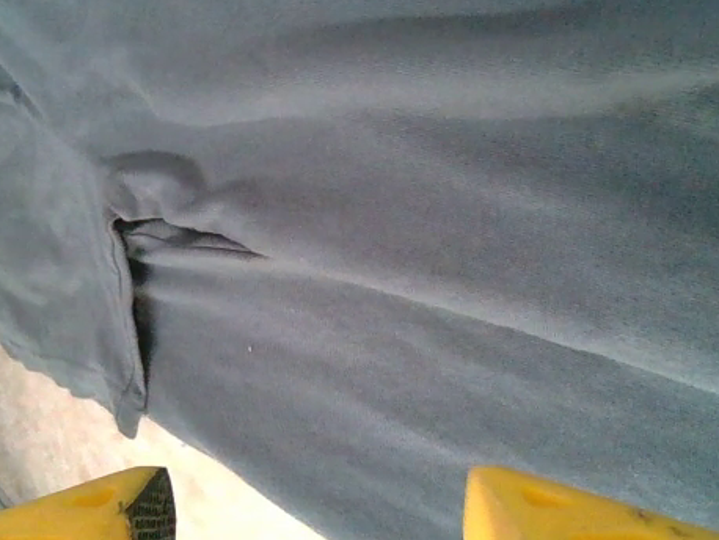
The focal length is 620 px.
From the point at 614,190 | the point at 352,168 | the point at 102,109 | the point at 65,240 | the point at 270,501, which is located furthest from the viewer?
the point at 65,240

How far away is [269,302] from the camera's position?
0.224m

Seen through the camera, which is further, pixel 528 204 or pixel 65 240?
pixel 65 240

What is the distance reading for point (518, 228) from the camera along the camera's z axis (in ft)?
0.513

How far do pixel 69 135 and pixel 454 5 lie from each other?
21.6 cm

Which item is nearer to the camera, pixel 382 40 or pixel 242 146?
pixel 382 40

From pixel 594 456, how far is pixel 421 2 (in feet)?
0.402

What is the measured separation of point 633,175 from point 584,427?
61mm

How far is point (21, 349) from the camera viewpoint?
37.9 centimetres

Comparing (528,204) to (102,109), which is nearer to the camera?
(528,204)

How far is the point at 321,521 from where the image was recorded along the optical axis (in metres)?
0.226

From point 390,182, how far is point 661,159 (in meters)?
0.072

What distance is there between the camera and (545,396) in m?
0.159

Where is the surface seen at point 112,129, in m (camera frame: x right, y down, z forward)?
(-0.113, -0.064, 0.273)

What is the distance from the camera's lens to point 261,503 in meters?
0.250

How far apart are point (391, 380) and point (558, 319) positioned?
59 mm

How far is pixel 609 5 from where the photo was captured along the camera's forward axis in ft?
0.438

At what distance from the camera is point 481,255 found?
0.164 m

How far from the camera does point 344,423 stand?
0.686ft

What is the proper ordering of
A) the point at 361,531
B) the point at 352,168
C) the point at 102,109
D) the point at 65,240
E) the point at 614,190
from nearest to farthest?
1. the point at 614,190
2. the point at 352,168
3. the point at 361,531
4. the point at 102,109
5. the point at 65,240

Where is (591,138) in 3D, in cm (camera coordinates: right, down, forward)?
(5.1, -2.9, 14.1)

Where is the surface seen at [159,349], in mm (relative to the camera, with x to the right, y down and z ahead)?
(-93, 37, 282)

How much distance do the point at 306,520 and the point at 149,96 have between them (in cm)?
18.0
